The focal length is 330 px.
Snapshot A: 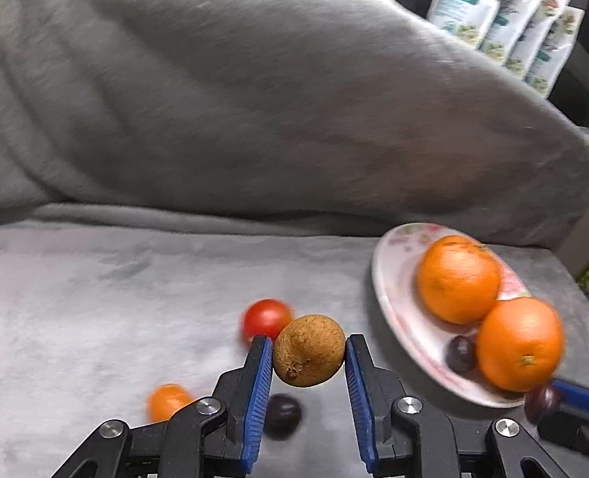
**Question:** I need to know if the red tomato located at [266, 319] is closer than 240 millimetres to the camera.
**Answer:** yes

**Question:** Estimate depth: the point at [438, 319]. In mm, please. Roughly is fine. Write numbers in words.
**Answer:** two hundred thirty-six millimetres

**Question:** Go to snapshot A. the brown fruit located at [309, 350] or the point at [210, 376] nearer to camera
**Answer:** the brown fruit located at [309, 350]

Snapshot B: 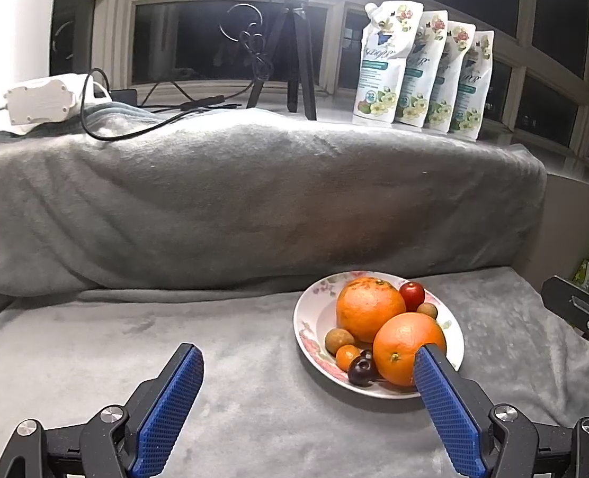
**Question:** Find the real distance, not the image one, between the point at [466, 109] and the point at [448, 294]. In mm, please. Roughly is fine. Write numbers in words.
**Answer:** three hundred sixty-nine millimetres

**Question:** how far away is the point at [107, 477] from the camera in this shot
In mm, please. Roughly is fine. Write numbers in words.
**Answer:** forty-nine millimetres

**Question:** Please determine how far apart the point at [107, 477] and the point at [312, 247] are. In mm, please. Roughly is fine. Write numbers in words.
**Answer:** three hundred twenty-four millimetres

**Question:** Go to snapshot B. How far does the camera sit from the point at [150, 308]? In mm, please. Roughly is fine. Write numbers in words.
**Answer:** three hundred forty-two millimetres

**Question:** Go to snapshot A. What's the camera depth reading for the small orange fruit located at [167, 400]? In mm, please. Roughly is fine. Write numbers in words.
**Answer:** one hundred thirty-one millimetres

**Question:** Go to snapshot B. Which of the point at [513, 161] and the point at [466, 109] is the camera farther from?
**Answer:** the point at [466, 109]

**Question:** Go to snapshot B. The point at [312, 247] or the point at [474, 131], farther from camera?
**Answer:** the point at [474, 131]

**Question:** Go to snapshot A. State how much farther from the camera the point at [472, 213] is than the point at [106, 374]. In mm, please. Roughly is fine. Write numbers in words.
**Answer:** one hundred seventy-three millimetres

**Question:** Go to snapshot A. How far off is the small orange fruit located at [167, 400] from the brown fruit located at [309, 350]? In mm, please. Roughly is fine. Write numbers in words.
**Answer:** seventy-eight millimetres

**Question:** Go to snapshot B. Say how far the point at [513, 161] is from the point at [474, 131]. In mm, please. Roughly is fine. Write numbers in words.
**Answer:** one hundred seventy-two millimetres

